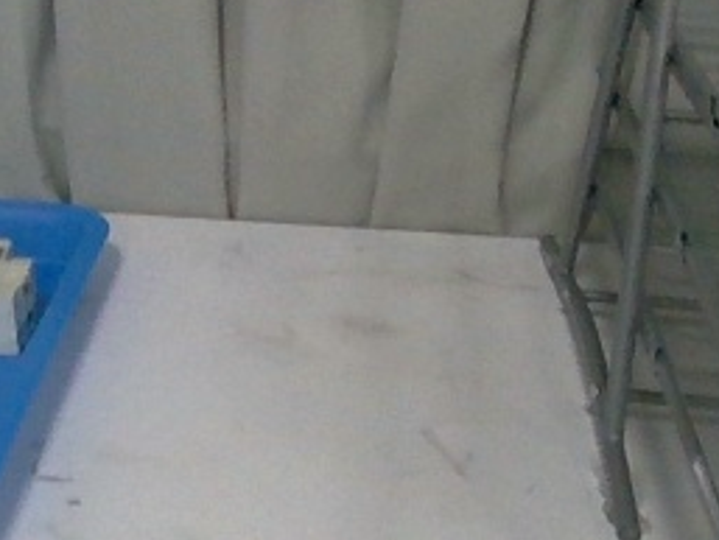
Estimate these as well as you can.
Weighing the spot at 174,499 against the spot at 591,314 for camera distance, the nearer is the spot at 174,499.
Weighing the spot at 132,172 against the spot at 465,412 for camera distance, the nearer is the spot at 465,412.
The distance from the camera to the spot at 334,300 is 656mm.
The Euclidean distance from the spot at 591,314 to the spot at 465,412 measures 120mm.
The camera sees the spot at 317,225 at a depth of 736mm.
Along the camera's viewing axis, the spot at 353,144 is 700mm out.
